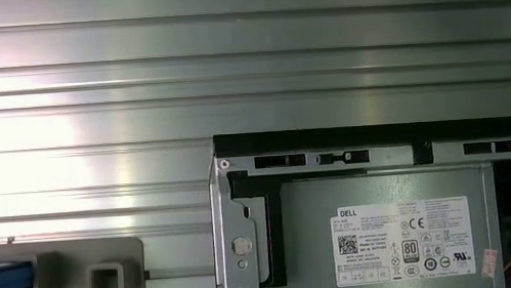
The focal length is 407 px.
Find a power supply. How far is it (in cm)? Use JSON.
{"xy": [379, 243], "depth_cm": 21.8}
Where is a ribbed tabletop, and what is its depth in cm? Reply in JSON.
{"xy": [195, 69], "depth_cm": 38.3}
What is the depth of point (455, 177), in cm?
22.0
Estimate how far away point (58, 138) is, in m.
0.376
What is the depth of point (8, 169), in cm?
37.3
